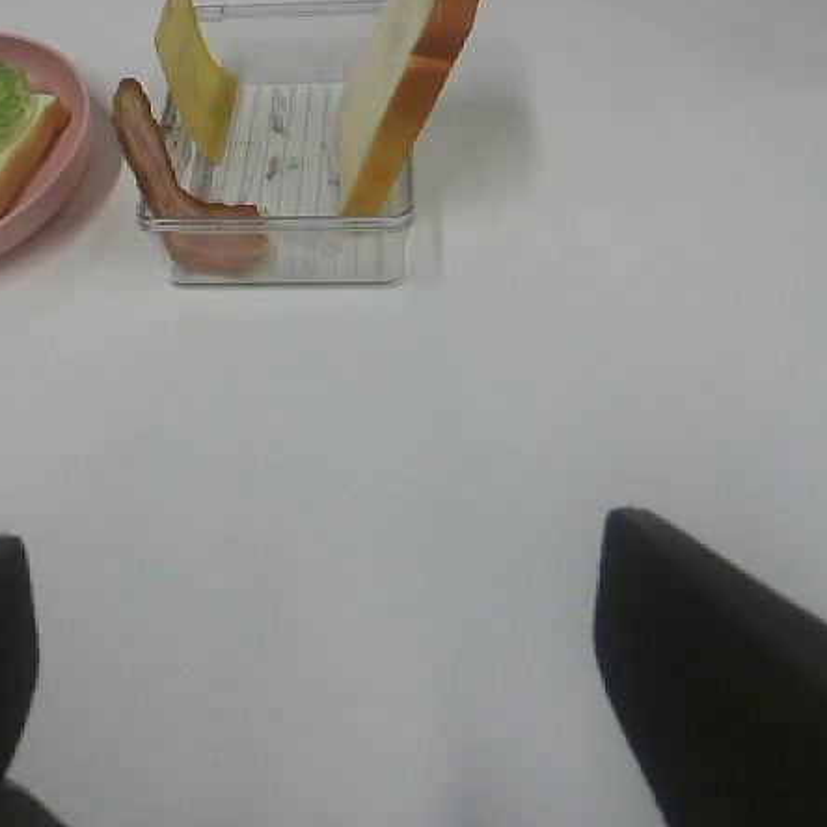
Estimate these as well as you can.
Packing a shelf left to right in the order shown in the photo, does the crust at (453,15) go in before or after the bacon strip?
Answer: After.
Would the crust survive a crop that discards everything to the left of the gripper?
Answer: Yes.
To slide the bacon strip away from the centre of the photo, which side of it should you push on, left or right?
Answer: Right.
